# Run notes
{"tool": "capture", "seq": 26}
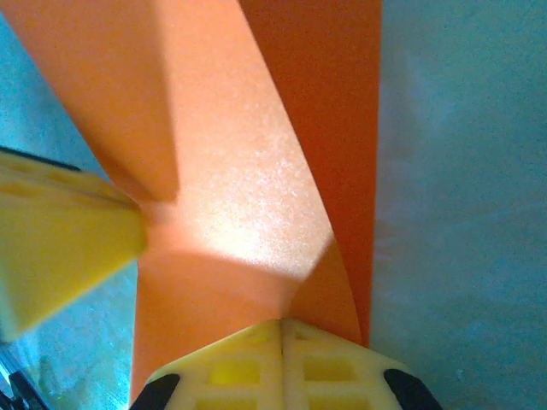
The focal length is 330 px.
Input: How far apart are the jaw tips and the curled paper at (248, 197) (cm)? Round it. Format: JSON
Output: {"answer_cm": 4}
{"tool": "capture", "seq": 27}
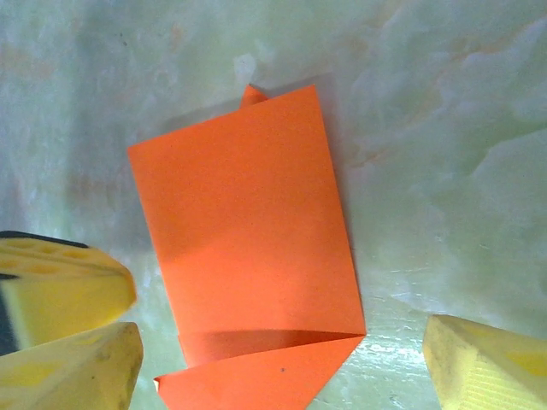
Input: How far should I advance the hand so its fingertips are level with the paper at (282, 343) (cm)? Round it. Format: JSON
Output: {"answer_cm": 4}
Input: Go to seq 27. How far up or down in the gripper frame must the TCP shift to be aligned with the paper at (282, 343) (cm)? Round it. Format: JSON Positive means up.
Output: {"up_cm": -4}
